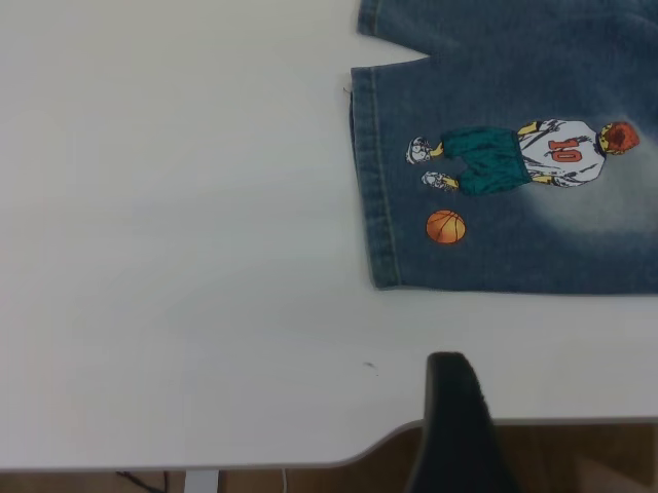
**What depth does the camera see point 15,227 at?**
49.9 cm

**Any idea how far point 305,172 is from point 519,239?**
16.9 cm

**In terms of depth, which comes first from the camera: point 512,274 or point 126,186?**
point 512,274

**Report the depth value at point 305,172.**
49.1 cm

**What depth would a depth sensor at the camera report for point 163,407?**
41.4 cm

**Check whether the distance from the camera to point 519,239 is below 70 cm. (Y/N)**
Y

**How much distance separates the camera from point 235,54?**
55.4 cm

